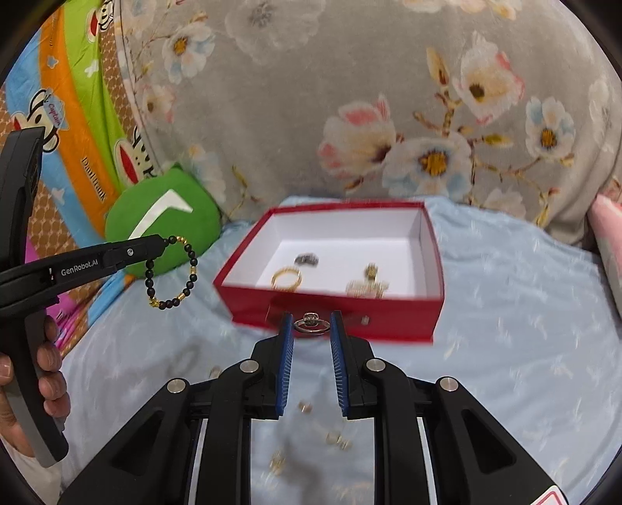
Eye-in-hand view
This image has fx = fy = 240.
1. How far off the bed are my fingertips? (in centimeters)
18.1 cm
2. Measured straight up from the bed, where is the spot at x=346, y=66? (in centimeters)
38.2 cm
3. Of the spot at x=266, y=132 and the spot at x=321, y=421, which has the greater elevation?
The spot at x=266, y=132
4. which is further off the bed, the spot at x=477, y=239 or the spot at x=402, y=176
The spot at x=402, y=176
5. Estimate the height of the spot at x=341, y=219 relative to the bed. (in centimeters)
7.0 cm
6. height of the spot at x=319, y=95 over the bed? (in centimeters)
32.7 cm
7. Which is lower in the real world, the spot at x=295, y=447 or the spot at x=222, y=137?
The spot at x=295, y=447
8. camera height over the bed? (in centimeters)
28.4 cm
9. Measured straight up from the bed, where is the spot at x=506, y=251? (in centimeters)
2.8 cm
